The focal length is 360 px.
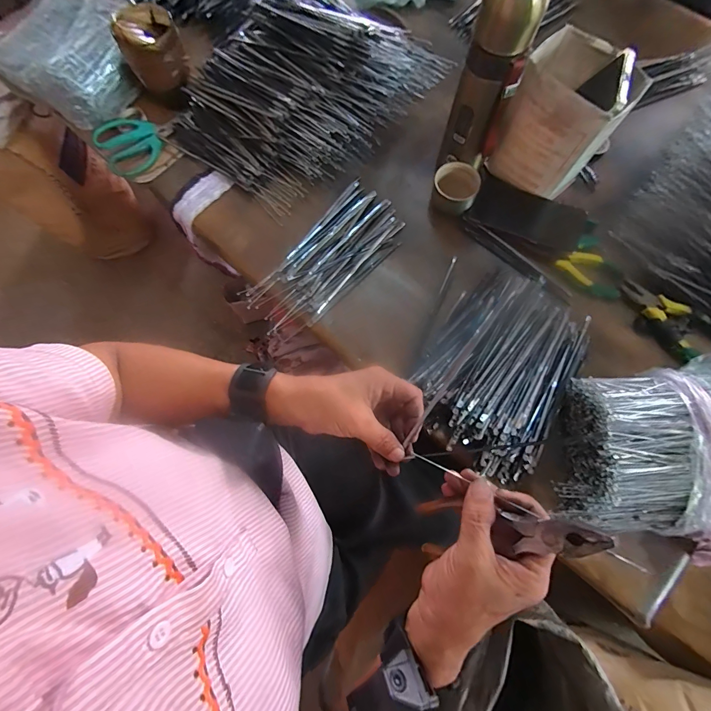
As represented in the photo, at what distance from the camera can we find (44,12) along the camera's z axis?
22.48 inches

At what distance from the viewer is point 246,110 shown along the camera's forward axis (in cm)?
53.2

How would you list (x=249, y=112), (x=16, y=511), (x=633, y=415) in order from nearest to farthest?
(x=16, y=511), (x=633, y=415), (x=249, y=112)

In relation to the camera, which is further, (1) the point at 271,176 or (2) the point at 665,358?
(1) the point at 271,176

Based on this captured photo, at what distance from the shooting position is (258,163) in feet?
1.788

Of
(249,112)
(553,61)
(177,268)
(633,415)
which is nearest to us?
(633,415)

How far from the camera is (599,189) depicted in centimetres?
55.5

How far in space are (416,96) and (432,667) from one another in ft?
2.353

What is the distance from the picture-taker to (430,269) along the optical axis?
0.530 m

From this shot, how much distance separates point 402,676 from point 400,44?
75.0 centimetres

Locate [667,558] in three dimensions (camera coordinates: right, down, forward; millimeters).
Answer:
(369, 240, 425)

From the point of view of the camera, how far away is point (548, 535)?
0.242 meters

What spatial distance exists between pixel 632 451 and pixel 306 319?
409 mm

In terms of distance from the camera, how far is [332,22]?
504mm

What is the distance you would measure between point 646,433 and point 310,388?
0.356 meters

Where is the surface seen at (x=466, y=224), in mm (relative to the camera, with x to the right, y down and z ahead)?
(166, -197, 539)

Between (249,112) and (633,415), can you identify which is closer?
(633,415)

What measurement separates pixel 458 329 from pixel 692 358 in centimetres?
29.7

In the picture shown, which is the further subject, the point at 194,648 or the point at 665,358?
the point at 665,358

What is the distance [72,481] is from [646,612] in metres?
0.580

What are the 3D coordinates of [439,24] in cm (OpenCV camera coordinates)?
(15.6, -61.2, 66.5)

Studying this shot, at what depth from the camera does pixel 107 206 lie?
110.5 cm

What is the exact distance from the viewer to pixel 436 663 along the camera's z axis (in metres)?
0.257
